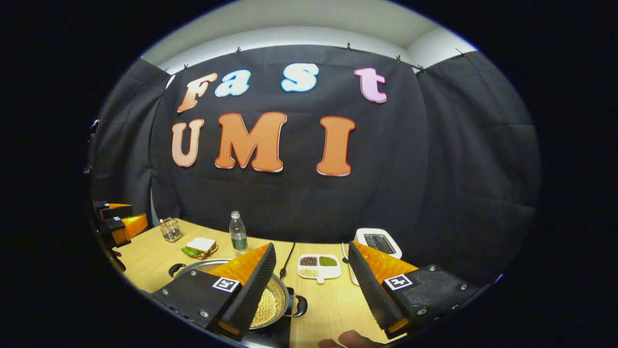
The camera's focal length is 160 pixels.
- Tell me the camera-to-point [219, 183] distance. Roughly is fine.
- 26 inches
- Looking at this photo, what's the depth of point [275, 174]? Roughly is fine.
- 25 inches
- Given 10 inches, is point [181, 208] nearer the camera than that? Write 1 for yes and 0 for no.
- 0
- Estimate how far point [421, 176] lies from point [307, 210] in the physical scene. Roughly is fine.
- 24 inches
